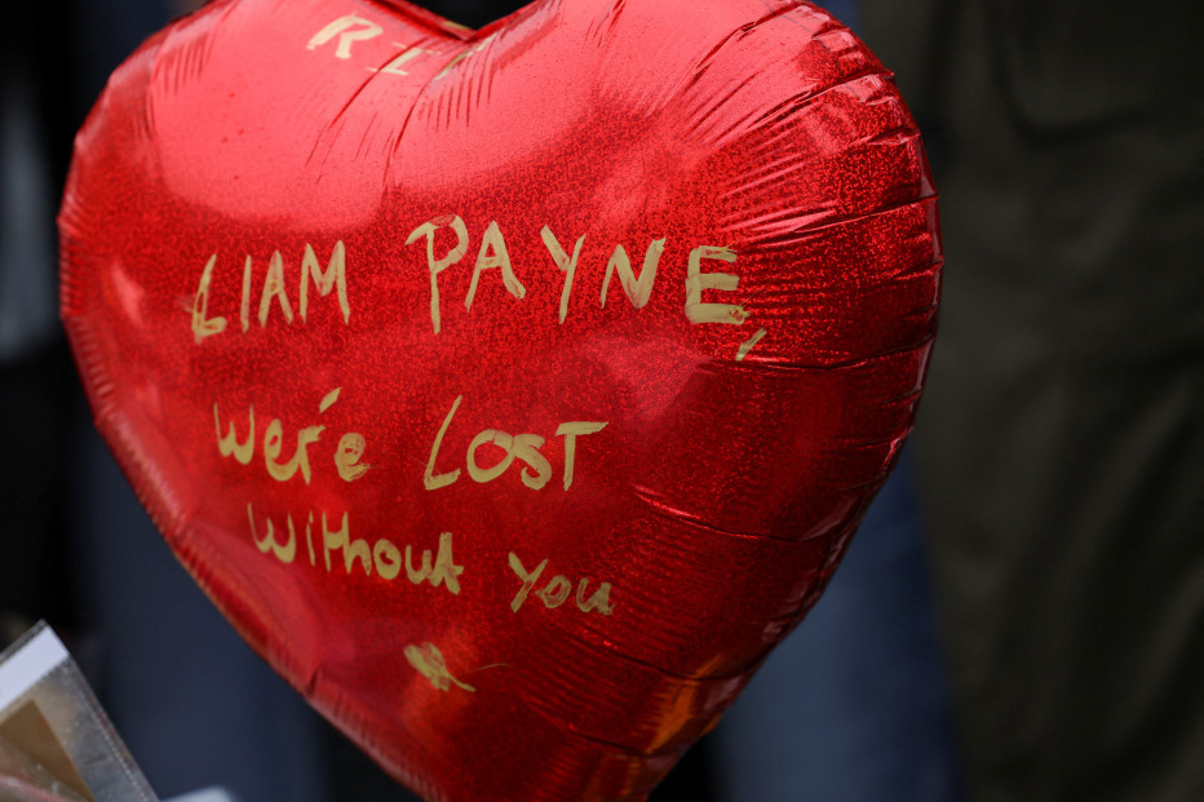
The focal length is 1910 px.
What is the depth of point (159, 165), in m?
0.987
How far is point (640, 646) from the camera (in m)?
0.885
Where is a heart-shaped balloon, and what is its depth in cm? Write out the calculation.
Location: (505, 359)
Opposite edges: (194, 14), (770, 643)
Size in the image = sqrt((770 - 194)^2 + (643 - 14)^2) = 853 px
True size ≈ 40.0 cm
Depth = focal length * true size / size in the image = 1910 * 40.0 / 853 = 89.6 cm
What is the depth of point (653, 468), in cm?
85.1
